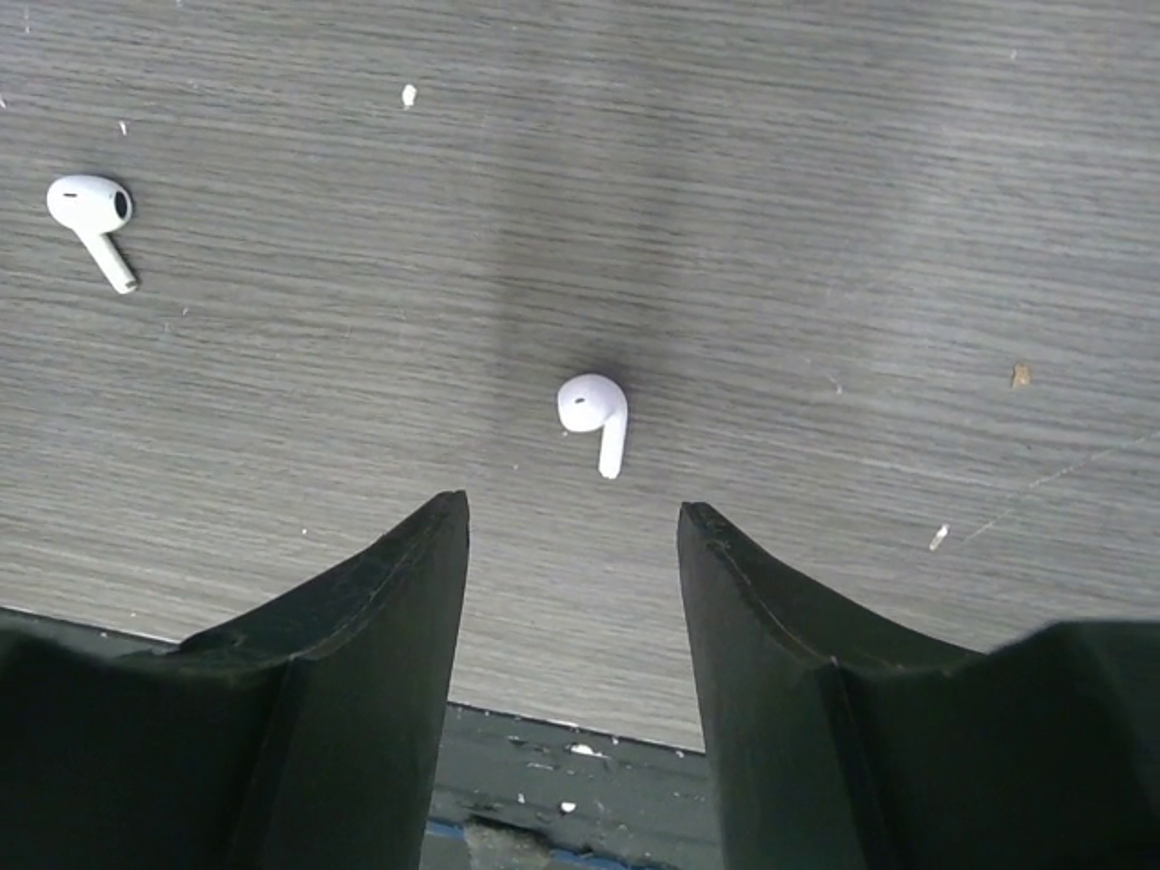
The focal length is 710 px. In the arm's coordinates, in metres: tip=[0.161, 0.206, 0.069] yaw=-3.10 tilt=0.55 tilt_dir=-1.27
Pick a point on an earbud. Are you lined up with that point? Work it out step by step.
Earbud: pixel (86, 203)
Spot straight below the gripper: (602, 439)
Gap right in the image ≈ -0.135 m
Gap up in the image ≈ 0.063 m
Image right, in the arm's axes = (cos(yaw), sin(yaw)) = (cos(-3.10), sin(-3.10)) = (-0.999, -0.042)
Image up, in the arm's axes = (-sin(yaw), cos(yaw)) = (0.042, -0.999)
Move = gap right * image right + gap up * image up = -0.135 * (-0.999, -0.042) + 0.063 * (0.042, -0.999) = (0.138, -0.057) m
Target = tip + move = (0.161, 0.206) + (0.138, -0.057) = (0.299, 0.149) m
Distance to move = sqrt(0.138^2 + (-0.057)^2) = 0.149 m
Lined up (within 0.02 m)? 0.149 >= 0.02, so no
